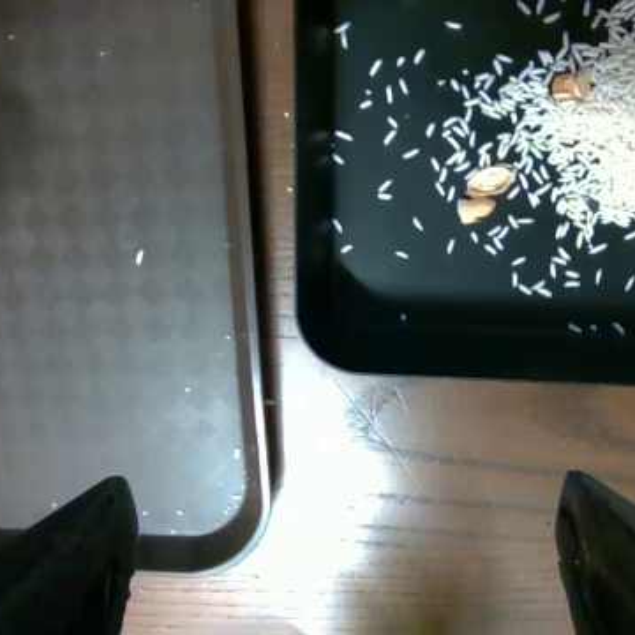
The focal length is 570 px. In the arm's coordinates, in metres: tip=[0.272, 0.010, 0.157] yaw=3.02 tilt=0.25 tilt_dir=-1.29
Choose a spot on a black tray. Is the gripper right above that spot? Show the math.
Black tray: at (429, 314)
Spot straight below the gripper: (373, 318)
Gap right in the image ≈ 0.026 m
Gap up in the image ≈ 0.003 m
Image right, in the arm's axes = (cos(yaw), sin(yaw)) = (cos(3.02), sin(3.02)) = (-0.993, 0.121)
Image up, in the arm's axes = (-sin(yaw), cos(yaw)) = (-0.121, -0.993)
Move = gap right · image right + gap up · image up = 0.026 · (-0.993, 0.121) + 0.003 · (-0.121, -0.993) = (-0.026, 0.000) m
New position = tip + move = (0.272, 0.010) + (-0.026, 0.000) = (0.246, 0.010) m
Length of the move = √((-0.026)² + 0.000²) = 0.026 m
Lined up (within 0.02 m)? 0.026 ≥ 0.02, so no
